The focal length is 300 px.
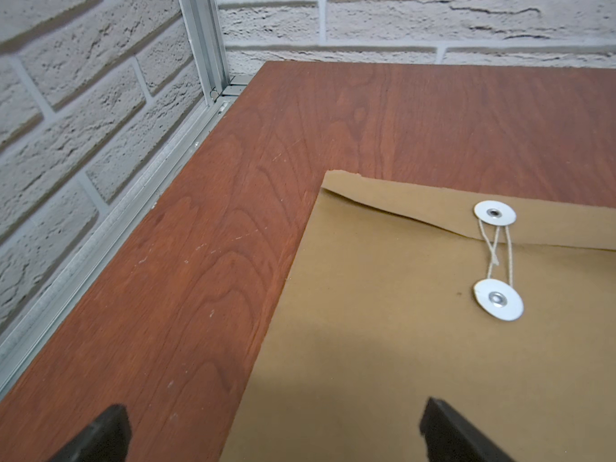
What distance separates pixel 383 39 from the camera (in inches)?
15.42

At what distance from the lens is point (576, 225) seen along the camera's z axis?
214 mm

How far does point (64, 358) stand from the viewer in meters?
0.171

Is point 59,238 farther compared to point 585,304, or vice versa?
point 59,238

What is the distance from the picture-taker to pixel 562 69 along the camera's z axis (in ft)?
1.194

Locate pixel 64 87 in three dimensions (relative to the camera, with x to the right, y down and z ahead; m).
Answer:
(-0.188, -0.104, 0.220)

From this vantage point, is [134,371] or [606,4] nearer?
[134,371]

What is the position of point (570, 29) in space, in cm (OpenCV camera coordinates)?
(27.1, -19.6, 35.2)

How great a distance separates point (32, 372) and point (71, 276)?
0.084m

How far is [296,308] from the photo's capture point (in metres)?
0.180

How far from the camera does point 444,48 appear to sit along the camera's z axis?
384 mm

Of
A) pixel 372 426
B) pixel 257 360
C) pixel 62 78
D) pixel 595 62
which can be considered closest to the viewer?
pixel 372 426

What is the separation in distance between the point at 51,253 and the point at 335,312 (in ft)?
0.745

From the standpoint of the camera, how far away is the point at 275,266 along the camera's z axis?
20.3 cm

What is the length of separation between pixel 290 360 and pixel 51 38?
10.51 inches

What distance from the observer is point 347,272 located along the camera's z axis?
0.641 feet

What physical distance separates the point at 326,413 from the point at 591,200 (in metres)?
0.227

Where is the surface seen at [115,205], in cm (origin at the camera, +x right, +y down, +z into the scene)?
(-18.7, -2.3, 27.8)

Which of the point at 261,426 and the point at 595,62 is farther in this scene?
the point at 595,62

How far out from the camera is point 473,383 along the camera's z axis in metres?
0.151

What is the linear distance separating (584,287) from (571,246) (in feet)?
0.095

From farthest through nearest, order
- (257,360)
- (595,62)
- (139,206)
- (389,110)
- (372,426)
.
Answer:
(595,62) > (389,110) > (139,206) > (257,360) > (372,426)

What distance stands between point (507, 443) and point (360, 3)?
0.412m
